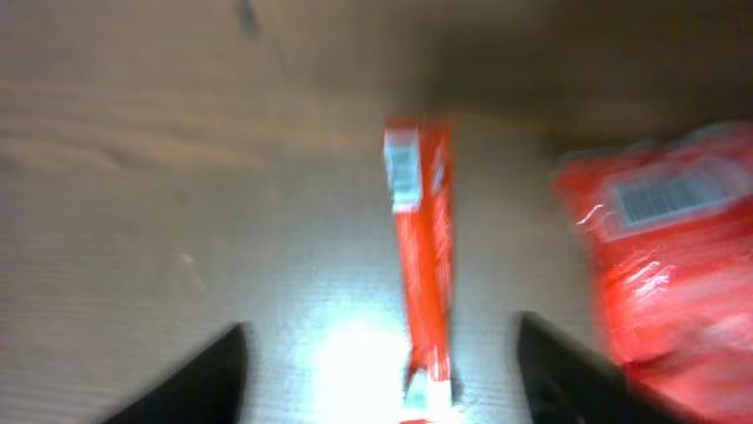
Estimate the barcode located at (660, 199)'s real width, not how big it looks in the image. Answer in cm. 1.4 centimetres
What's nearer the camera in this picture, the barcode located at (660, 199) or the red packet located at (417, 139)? the barcode
